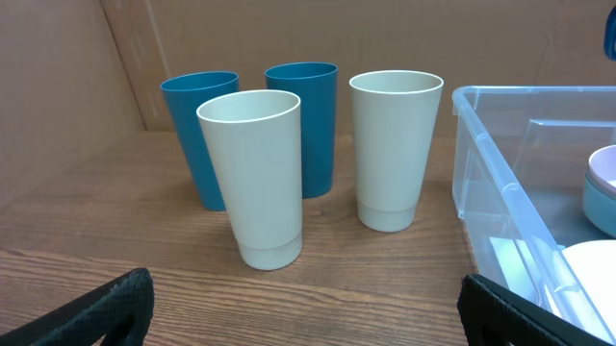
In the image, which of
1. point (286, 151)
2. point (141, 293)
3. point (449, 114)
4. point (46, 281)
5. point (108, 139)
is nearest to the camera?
point (141, 293)

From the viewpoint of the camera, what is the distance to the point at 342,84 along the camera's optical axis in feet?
1.895

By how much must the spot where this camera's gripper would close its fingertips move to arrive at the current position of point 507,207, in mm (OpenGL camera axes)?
(120, 14, -90)

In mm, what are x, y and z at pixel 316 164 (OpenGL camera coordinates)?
(9, 12, -414)

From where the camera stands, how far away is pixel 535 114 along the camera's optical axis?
36.7 centimetres

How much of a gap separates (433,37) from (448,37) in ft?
0.073

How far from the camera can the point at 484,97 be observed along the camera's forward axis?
362 mm

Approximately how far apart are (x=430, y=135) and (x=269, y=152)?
16.8 centimetres

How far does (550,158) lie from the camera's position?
0.387 meters

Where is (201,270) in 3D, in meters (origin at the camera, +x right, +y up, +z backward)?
(-0.115, -0.103, -0.332)

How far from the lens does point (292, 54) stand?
22.45 inches

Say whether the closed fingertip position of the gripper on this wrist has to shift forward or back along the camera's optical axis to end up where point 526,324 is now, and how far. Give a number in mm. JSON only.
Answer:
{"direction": "back", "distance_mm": 28}

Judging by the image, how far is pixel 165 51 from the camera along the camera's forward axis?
24.58 inches

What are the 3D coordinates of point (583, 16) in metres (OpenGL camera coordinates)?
(0.400, 0.230, -0.452)

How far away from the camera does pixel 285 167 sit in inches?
10.71

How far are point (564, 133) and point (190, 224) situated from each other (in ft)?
1.556

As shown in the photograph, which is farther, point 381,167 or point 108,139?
point 108,139

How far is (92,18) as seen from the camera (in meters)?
0.594

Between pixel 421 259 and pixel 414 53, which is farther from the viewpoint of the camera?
pixel 414 53

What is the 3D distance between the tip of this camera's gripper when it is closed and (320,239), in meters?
0.271

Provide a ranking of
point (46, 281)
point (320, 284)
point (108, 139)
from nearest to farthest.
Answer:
1. point (320, 284)
2. point (46, 281)
3. point (108, 139)

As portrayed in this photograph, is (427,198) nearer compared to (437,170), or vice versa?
(427,198)

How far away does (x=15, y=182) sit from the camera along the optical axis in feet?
1.605

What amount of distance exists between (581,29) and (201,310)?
0.634 metres

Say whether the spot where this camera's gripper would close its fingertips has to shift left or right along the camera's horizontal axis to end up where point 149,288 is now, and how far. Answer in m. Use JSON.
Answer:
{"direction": "left", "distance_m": 0.047}

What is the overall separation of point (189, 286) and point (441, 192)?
0.334 metres

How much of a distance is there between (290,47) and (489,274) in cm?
47.4
